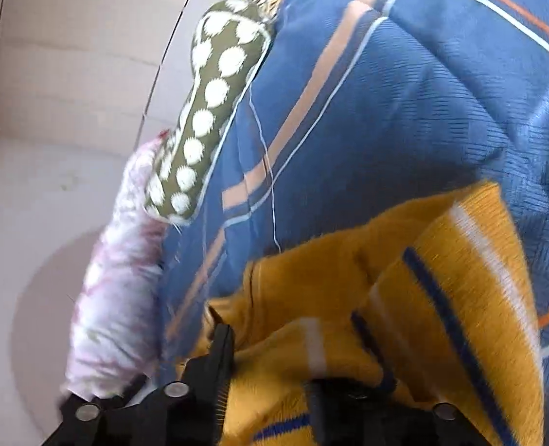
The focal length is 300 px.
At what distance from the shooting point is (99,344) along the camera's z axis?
0.536 m

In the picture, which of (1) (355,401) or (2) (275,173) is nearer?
(1) (355,401)

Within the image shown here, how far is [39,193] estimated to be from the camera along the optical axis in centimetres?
154.4

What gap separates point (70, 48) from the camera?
137.4cm

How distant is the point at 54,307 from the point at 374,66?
1.682 meters

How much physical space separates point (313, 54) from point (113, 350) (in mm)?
644

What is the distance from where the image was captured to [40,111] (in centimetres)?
160.4

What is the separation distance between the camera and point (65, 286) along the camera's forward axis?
4.310 ft

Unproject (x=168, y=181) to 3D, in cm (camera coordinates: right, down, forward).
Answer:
(-19.3, -7.9, 52.3)

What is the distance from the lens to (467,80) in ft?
0.344

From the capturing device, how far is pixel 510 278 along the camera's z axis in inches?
2.54

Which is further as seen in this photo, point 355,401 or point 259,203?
point 259,203

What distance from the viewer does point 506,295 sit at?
0.063m

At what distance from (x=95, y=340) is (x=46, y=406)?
3.029 ft

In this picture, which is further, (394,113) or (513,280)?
(394,113)

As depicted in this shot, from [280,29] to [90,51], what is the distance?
184.1 centimetres

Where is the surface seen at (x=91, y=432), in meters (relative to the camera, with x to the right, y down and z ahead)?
(-0.044, 0.048, 0.048)
